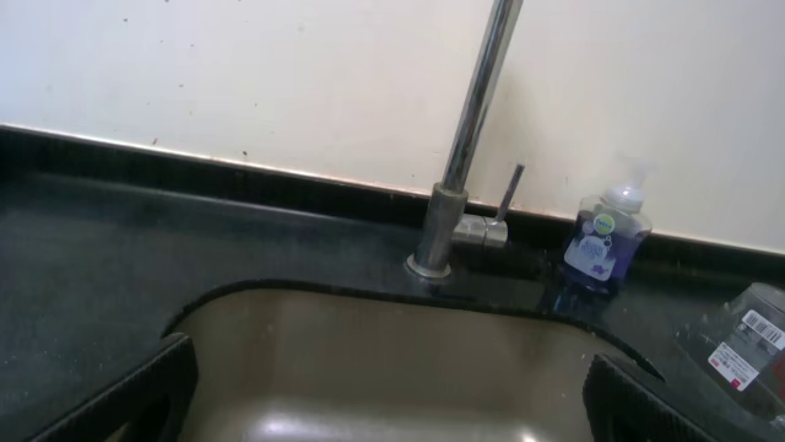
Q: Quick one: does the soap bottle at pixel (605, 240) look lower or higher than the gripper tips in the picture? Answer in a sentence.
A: In the picture, the soap bottle at pixel (605, 240) appears higher than the gripper tips.
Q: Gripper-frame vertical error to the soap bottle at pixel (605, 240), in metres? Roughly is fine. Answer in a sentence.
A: For the arm to point straight at the soap bottle at pixel (605, 240), its up/down shift in the end effector's frame is 0.15 metres down.
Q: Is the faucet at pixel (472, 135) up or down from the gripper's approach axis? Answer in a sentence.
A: To aim directly at the faucet at pixel (472, 135), the end effector must shift, in its own frame, down.
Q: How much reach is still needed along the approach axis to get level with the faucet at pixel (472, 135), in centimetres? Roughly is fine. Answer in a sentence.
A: Ignoring sideways offset, the faucet at pixel (472, 135) is ahead of the fingertips along the approach axis by 29 centimetres.
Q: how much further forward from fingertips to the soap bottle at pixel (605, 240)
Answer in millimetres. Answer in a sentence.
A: To be level with the soap bottle at pixel (605, 240), the gripper must still advance 305 millimetres.
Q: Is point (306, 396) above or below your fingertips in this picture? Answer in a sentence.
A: Point (306, 396) appears below the fingertips in the picture.
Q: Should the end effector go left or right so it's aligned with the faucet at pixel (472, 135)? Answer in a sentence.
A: For alignment with the faucet at pixel (472, 135), the direction of travel is right.
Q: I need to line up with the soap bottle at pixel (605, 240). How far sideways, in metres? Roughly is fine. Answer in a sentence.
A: For the fingers to line up with the soap bottle at pixel (605, 240), the hand should shift 0.23 metres right.
